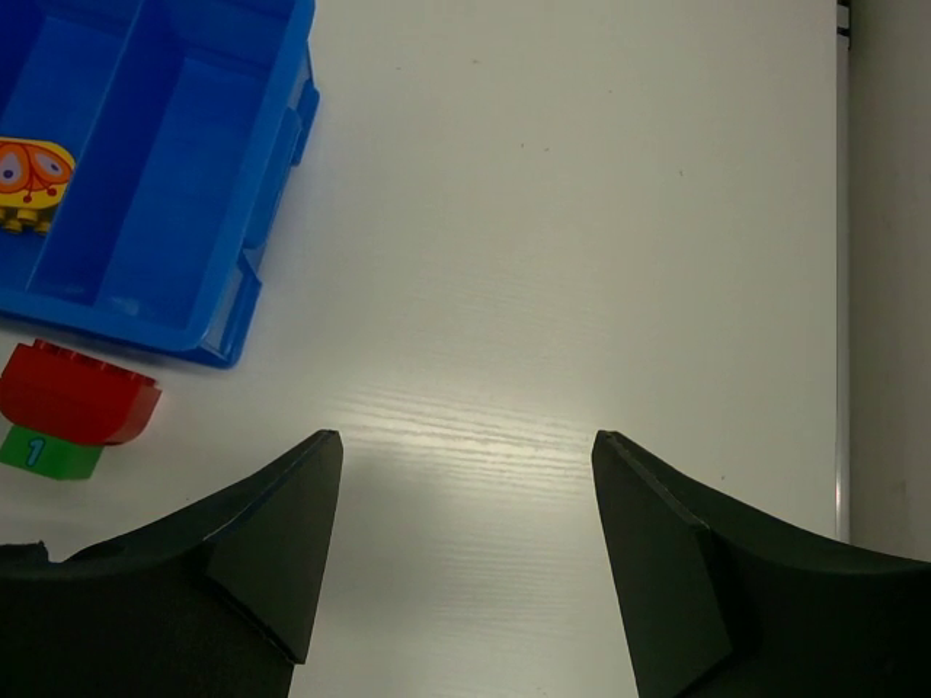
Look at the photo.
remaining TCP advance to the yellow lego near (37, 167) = 19.0 centimeters
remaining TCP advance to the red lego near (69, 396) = 9.3 centimeters
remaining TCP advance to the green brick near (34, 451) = 6.9 centimeters
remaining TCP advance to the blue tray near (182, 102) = 26.8 centimeters
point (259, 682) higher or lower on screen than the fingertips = Lower
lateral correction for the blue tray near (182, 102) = Left
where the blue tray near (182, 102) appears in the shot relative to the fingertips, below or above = Above
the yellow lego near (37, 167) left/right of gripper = Left
